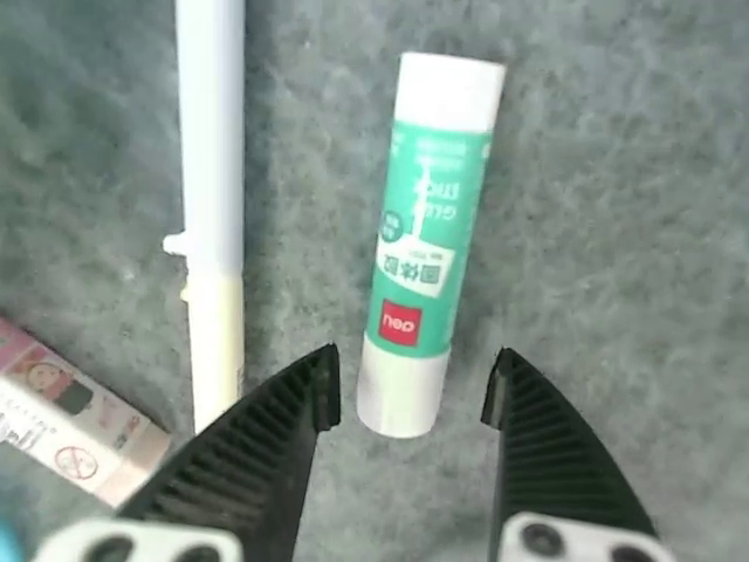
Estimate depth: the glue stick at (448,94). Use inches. 3.9 in
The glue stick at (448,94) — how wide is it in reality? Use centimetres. 1.9 cm
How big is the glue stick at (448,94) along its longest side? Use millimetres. 83 mm
